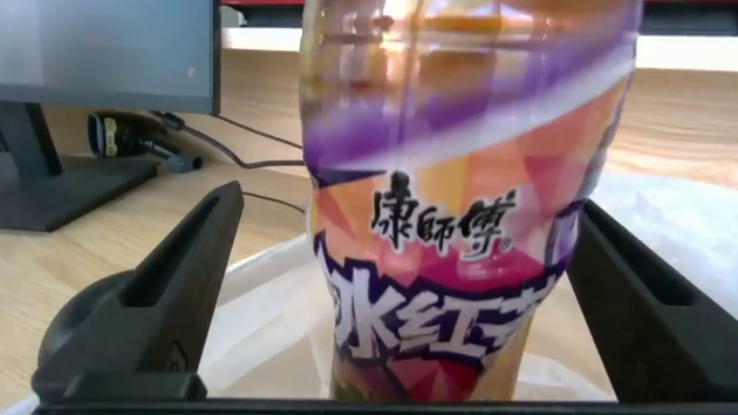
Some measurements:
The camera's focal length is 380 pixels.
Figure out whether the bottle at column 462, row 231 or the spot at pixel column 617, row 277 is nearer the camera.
The bottle at column 462, row 231

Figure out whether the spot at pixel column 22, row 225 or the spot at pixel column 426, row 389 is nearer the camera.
The spot at pixel column 426, row 389

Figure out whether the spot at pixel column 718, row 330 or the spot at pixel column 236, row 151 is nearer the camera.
The spot at pixel column 718, row 330

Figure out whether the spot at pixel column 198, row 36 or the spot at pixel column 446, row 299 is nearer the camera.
The spot at pixel column 446, row 299

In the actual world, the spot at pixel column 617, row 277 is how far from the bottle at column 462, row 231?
4.9 centimetres

